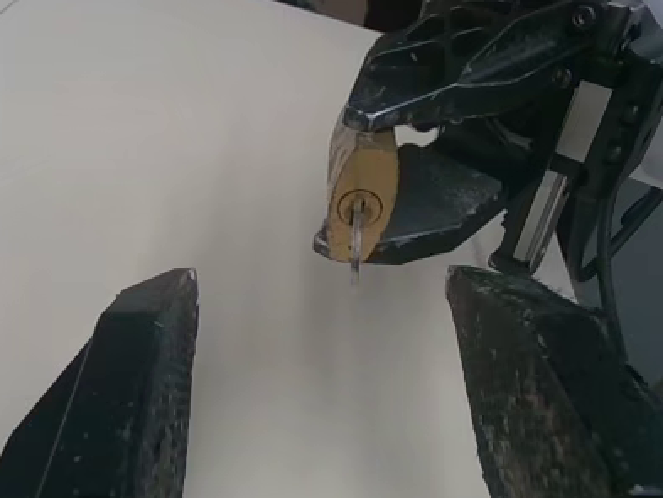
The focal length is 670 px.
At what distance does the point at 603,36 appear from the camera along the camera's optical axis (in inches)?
6.04

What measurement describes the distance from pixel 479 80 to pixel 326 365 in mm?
172

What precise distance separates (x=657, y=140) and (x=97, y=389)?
0.528 ft

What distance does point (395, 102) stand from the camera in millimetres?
115

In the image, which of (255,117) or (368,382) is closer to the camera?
(368,382)

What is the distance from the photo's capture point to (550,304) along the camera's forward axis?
83mm

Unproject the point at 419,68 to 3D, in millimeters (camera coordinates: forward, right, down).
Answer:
(125, 16, -34)

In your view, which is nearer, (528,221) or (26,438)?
(26,438)

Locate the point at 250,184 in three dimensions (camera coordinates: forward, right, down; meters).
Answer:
(0.355, -0.044, -0.034)

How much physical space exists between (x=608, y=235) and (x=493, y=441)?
0.428 feet

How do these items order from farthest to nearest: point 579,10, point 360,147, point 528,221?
point 528,221
point 579,10
point 360,147

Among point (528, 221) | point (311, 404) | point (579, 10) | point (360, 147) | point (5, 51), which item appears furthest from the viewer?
point (5, 51)

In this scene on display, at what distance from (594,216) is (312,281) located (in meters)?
0.150

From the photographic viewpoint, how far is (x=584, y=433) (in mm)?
64

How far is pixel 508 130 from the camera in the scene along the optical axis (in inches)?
6.96

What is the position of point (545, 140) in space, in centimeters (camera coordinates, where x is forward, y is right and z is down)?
(17.1, 5.3, -2.7)

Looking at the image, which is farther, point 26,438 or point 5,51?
point 5,51

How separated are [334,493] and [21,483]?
190mm

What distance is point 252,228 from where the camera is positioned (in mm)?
329

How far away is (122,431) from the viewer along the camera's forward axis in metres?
0.062

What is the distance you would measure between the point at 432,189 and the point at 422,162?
0.043 feet

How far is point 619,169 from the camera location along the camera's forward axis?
0.164 meters

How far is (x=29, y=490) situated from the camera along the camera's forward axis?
2.33 inches
